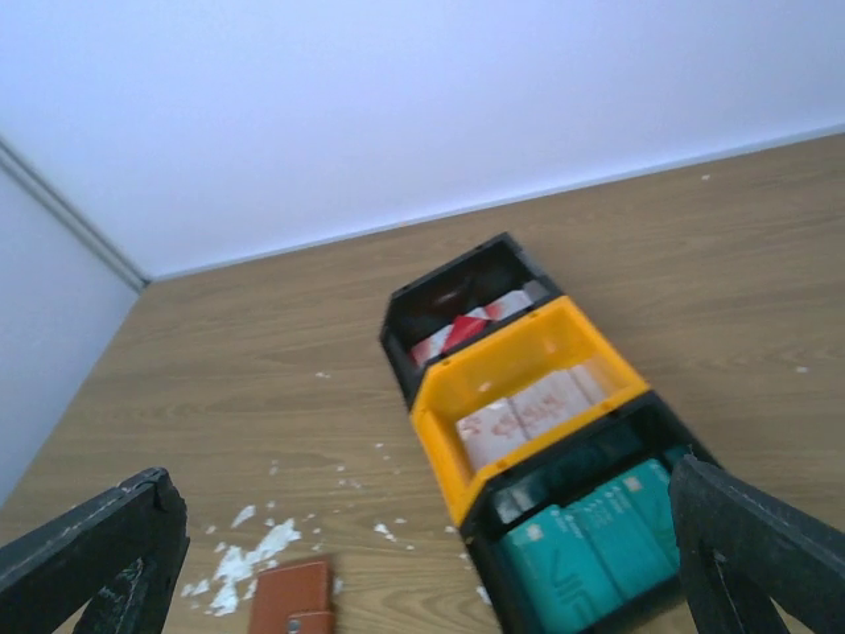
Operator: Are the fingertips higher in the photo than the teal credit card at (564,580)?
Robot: Yes.
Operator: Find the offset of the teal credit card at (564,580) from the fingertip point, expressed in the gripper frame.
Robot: 10 cm right, 26 cm down and 18 cm forward.
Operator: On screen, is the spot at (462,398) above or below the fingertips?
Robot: Above.
